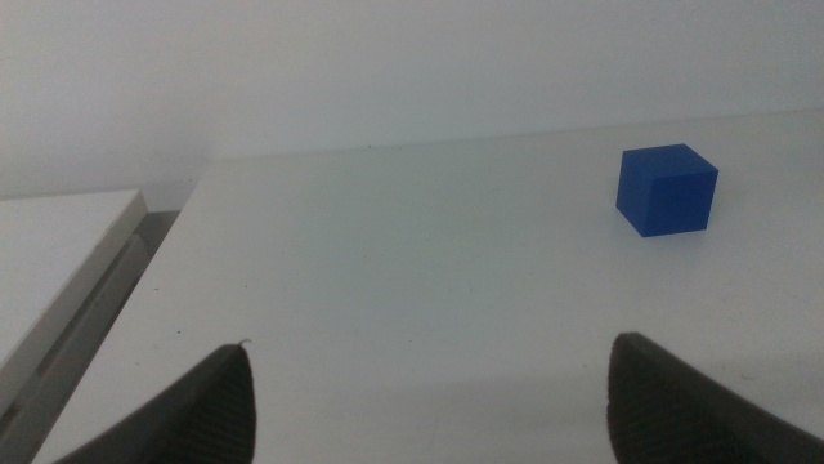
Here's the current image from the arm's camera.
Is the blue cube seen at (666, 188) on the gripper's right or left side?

right

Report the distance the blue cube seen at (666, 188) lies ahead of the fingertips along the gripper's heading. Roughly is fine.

296 millimeters

